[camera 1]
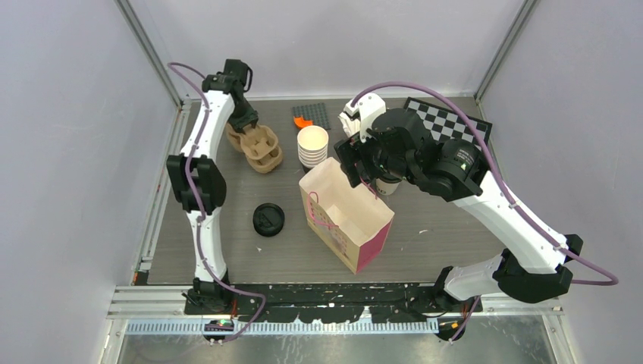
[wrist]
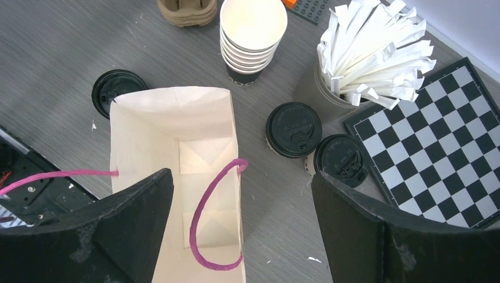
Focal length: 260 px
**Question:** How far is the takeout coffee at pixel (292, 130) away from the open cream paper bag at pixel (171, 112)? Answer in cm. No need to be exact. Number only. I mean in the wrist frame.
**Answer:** 19

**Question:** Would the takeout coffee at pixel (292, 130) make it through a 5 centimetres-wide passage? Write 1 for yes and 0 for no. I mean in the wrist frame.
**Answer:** 0

